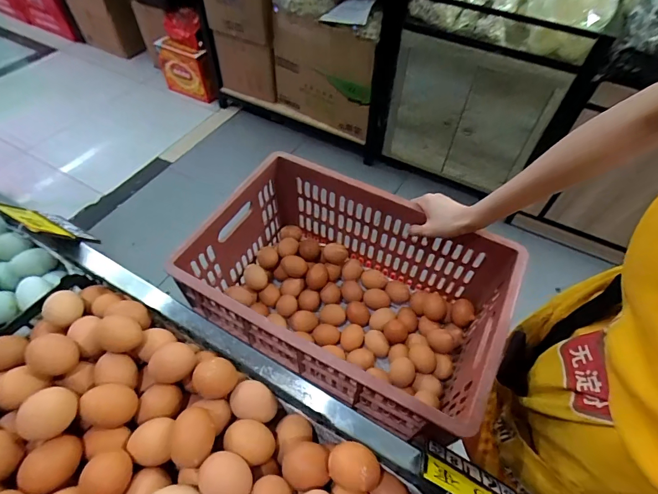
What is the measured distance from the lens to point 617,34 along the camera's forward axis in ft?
3.436

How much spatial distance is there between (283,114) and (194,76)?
0.604 metres

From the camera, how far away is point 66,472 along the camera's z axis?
35.1 centimetres

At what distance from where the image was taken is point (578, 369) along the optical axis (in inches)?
15.65

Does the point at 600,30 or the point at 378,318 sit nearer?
the point at 378,318

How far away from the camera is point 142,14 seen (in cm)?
227.0

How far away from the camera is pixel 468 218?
0.537 metres

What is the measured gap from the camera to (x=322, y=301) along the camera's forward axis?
2.436ft

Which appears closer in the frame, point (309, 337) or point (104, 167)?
point (309, 337)

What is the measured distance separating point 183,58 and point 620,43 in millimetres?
2037

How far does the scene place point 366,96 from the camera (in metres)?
1.601

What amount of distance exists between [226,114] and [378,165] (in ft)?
3.233

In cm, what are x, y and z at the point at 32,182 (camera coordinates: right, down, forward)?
(-141.9, -30.9, 176.8)

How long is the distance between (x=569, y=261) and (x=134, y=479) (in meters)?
1.545

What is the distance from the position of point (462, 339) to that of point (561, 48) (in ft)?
3.184

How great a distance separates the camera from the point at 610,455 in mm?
363

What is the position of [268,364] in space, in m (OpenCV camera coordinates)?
(-0.080, 0.158, 0.494)

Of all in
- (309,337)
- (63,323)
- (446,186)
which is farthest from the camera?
(446,186)

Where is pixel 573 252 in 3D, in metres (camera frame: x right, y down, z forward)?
(0.935, 0.022, 1.409)

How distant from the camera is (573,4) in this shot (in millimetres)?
1025

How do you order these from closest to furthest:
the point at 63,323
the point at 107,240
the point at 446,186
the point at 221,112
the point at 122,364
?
the point at 122,364
the point at 63,323
the point at 107,240
the point at 446,186
the point at 221,112

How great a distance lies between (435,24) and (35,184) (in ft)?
6.175

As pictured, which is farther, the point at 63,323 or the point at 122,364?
the point at 63,323
